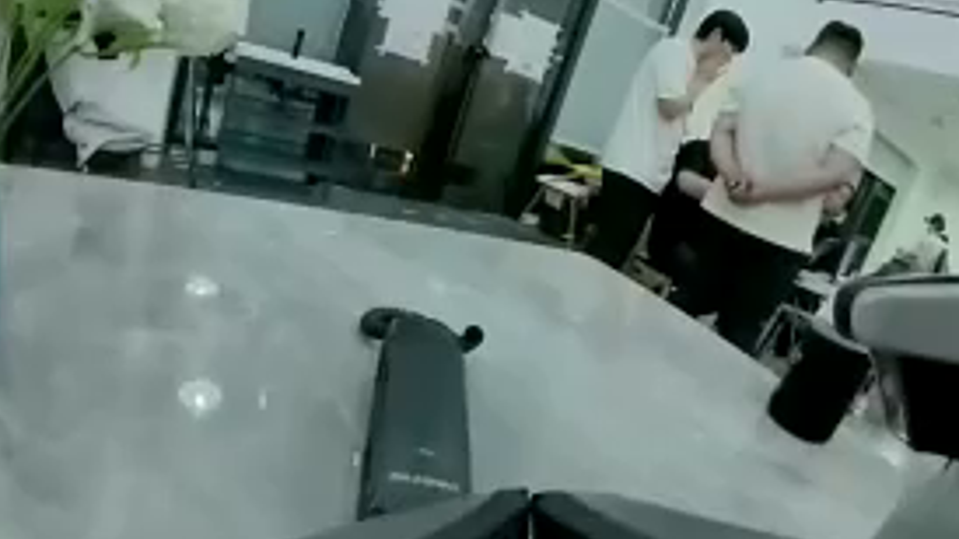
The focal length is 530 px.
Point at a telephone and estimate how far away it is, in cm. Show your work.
Location: (411, 418)
Endpoints: (367, 412), (465, 414)
Size in pixels = √((465 − 367)² + (414 − 412)²) = 98 px
Physical size ≈ 5.4 cm
Distance from the camera = focal length × physical size / size in pixels = 530 × 5.4 / 98 = 29.2 cm
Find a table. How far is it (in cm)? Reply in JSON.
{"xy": [134, 467], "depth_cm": 22.5}
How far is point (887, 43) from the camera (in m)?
3.779
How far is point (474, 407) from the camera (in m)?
0.388
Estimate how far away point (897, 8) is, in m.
3.684
